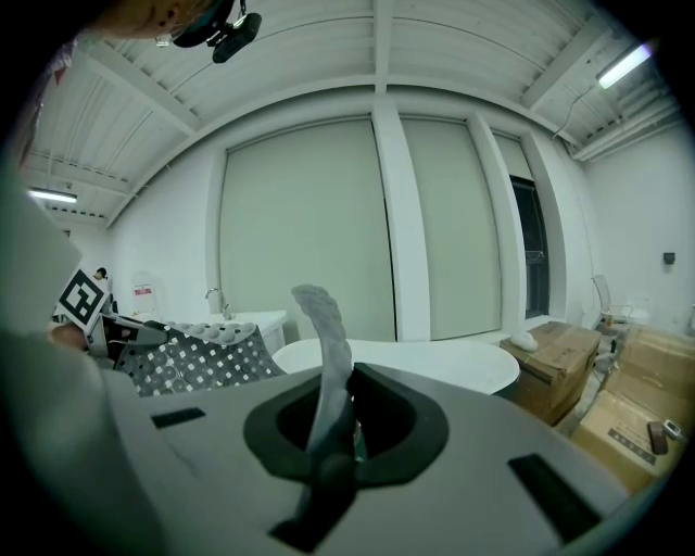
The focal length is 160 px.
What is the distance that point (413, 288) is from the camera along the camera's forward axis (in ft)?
3.63

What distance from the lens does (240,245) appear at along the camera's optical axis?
133.8 centimetres

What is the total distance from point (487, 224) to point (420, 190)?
2.278ft

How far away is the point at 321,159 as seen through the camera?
1275mm

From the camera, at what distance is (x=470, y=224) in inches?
47.28

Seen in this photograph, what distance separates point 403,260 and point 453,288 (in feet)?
1.76

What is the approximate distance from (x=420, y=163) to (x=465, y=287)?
114.3cm

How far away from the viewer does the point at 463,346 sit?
3.071 ft

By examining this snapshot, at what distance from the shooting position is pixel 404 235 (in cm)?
110.4

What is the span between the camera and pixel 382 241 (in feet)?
4.19

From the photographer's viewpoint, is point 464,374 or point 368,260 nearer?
point 464,374

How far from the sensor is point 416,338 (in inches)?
43.91

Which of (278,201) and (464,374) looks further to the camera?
(278,201)

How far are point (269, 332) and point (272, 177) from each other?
1.35m

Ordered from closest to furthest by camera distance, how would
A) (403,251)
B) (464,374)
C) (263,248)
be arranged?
(464,374) → (403,251) → (263,248)

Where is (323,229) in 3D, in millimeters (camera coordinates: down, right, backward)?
(-403, -218, -1290)

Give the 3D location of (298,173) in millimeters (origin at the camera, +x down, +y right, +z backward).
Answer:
(-952, -465, -1289)

